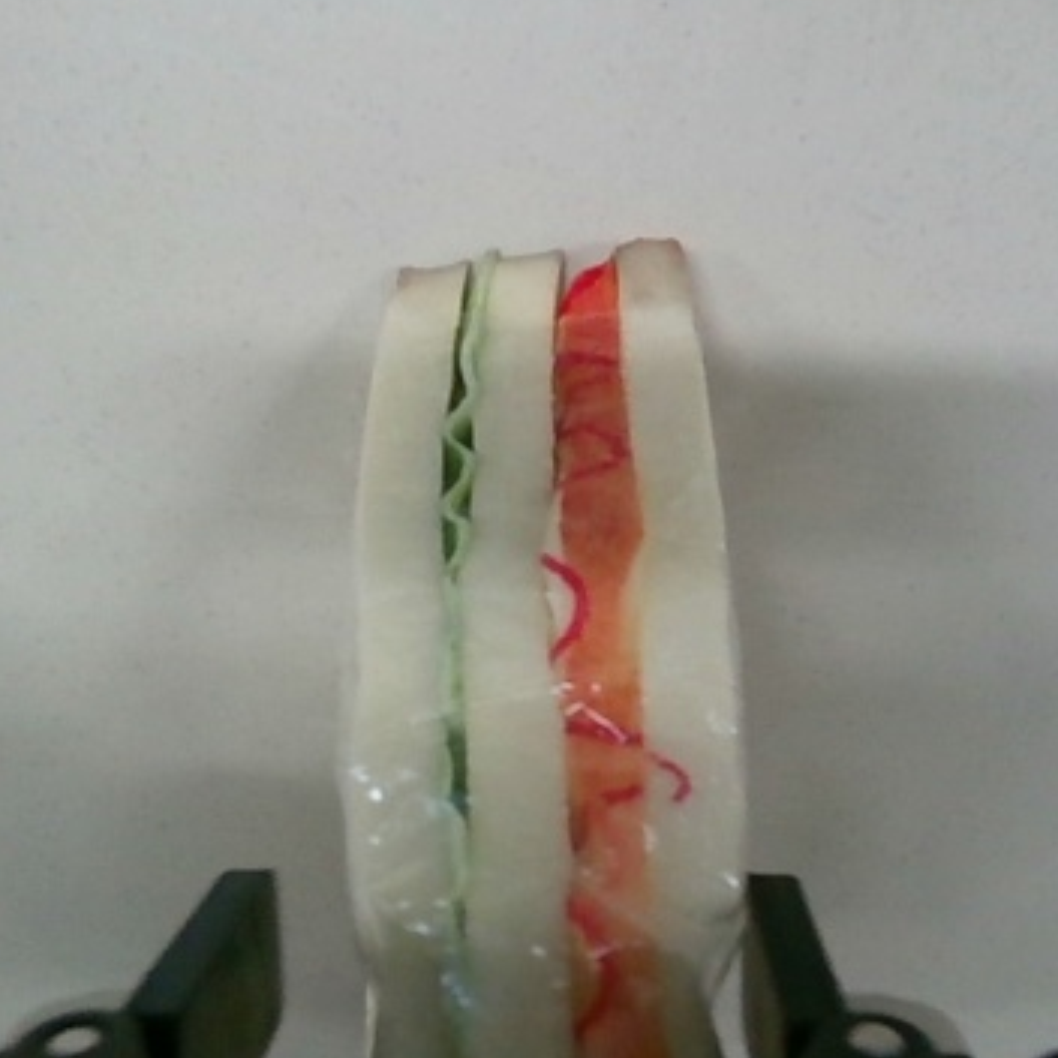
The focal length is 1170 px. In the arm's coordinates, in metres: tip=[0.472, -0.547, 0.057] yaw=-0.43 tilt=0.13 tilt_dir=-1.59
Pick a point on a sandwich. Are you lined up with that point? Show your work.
Sandwich: pixel (533, 831)
Spot straight below the gripper: (516, 918)
Error right in the picture ~ 0.004 m
Error up in the picture ~ 0.026 m
Picture right, in the arm's axes = (cos(yaw), sin(yaw)) = (cos(-0.43), sin(-0.43)) = (0.909, -0.417)
Picture up, in the arm's axes = (-sin(yaw), cos(yaw)) = (0.417, 0.909)
Move = error right * picture right + error up * picture up = 0.004 * (0.909, -0.417) + 0.026 * (0.417, 0.909) = (0.014, 0.022) m
Target = tip + move = (0.472, -0.547) + (0.014, 0.022) = (0.486, -0.525) m
Length of the move = sqrt(0.014**2 + 0.022**2) = 0.026 m
Lined up (within 0.02 m)? 0.026 >= 0.02, so no
